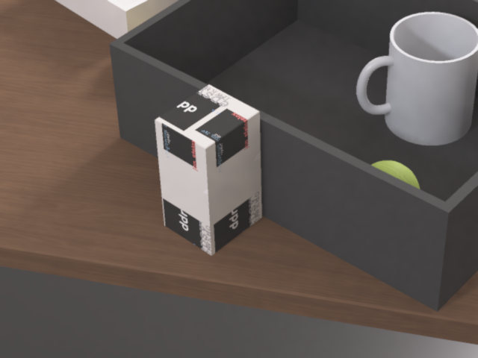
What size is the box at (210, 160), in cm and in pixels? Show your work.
Real size: about 15.4 cm
Edges: (204, 88), (219, 249)
Size in pixels = sqrt((219 - 204)^2 + (249 - 88)^2) = 162 px
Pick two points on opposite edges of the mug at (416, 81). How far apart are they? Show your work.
Real size: about 13.4 cm
Edges: (409, 141), (425, 12)
Size in pixels = sqrt((425 - 409)^2 + (141 - 12)^2) = 130 px
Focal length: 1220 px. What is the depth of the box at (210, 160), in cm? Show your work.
Depth = focal length * real size / size in pixels = 1220 * 15.4 / 162 = 116.0 cm
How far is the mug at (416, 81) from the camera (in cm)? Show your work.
Depth = focal length * real size / size in pixels = 1220 * 13.4 / 130 = 125.8 cm
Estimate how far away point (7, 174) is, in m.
1.253
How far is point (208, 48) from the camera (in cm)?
133.2
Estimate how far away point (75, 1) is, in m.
1.468
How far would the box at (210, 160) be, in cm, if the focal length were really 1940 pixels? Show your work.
Depth = focal length * real size / size in pixels = 1940 * 15.4 / 162 = 184.4 cm
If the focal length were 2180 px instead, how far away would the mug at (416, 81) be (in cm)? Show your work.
Depth = focal length * real size / size in pixels = 2180 * 13.4 / 130 = 224.7 cm
